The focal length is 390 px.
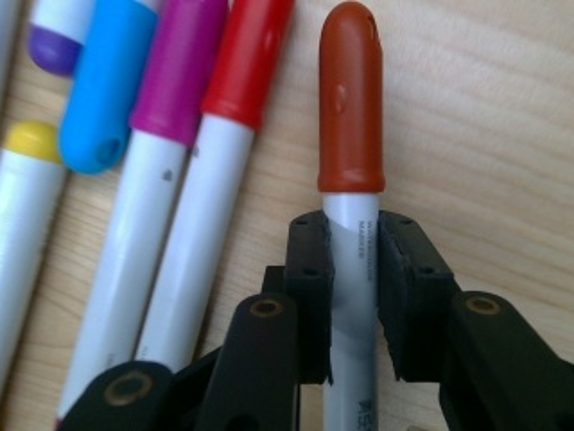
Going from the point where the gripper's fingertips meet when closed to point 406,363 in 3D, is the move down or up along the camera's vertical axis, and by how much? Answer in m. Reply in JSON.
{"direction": "down", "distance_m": 0.022}

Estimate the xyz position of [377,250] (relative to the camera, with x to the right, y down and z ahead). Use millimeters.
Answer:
(21, 8, 87)

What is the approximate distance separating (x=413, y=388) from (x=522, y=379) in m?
0.076

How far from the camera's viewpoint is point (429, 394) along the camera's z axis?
11.7 cm

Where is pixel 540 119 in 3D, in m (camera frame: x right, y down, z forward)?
(0.077, -0.029, 0.112)

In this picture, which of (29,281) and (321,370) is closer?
(321,370)

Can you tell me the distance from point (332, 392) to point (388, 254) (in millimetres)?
34

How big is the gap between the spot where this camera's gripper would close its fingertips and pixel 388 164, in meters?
0.026

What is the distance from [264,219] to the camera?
12.0cm

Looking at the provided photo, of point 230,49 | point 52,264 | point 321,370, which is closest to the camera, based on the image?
point 321,370

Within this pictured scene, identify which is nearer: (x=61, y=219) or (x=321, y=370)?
(x=321, y=370)

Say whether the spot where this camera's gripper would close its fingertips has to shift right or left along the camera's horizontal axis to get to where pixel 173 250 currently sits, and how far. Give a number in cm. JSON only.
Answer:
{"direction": "left", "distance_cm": 4.8}

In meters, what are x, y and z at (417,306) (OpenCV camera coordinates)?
(0.024, 0.016, 0.069)

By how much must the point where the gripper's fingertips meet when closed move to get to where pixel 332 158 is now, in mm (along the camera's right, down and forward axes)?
(-7, -19, -27)

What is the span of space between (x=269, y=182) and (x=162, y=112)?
0.116ft

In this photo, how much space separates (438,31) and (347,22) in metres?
0.048

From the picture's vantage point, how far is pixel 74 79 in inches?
4.23

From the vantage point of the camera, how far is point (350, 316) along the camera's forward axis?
8.5 centimetres

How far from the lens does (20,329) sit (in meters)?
0.125

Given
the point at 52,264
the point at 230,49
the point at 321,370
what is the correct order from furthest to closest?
1. the point at 52,264
2. the point at 230,49
3. the point at 321,370

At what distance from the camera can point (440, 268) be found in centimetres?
7.0

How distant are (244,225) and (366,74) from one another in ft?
0.192

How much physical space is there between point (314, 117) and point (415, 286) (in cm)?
6.6

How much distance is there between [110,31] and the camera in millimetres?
105

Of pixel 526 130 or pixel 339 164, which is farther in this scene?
pixel 526 130

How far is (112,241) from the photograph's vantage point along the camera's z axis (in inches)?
4.28

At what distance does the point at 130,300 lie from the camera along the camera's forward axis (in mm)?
111
